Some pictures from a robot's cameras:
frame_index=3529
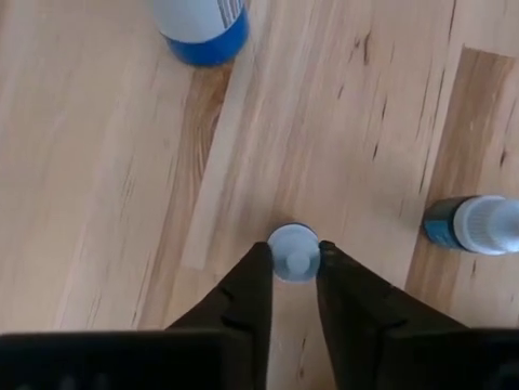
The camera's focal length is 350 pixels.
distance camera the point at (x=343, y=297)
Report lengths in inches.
3
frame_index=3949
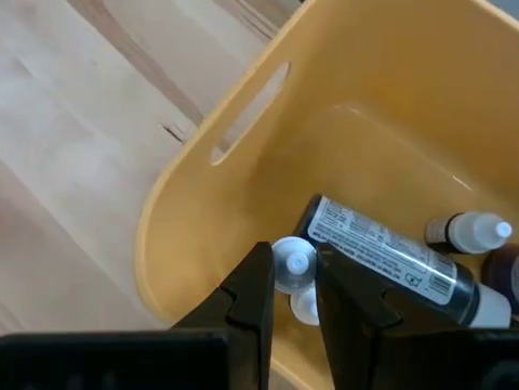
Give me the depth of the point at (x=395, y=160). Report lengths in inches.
7
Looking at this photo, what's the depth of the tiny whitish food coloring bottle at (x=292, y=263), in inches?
4
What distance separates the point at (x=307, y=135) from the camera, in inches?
7
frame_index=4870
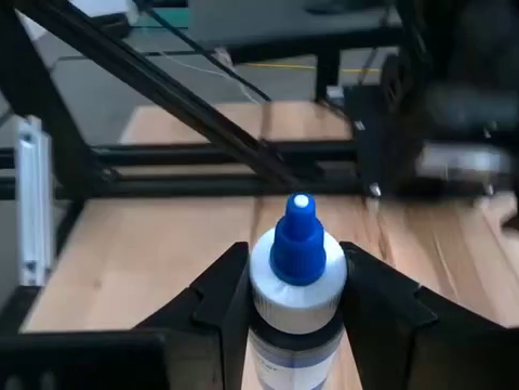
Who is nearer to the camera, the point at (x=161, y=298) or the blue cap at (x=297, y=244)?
blue cap at (x=297, y=244)
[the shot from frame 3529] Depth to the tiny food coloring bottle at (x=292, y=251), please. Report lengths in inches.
4
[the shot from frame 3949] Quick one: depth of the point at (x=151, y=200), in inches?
4
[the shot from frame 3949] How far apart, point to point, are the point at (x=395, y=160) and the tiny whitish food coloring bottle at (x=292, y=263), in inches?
5
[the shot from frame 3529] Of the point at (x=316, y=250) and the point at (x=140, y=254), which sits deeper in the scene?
point at (x=140, y=254)
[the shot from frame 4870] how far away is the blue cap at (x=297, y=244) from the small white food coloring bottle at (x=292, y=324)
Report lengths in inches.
1
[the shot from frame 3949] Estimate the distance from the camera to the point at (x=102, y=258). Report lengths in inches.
7
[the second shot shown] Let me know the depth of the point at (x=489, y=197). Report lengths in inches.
7
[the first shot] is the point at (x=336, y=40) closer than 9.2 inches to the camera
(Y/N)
Y
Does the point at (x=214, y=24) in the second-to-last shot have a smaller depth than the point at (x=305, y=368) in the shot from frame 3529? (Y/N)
N
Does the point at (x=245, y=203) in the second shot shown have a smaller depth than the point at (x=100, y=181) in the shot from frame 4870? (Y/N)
Y
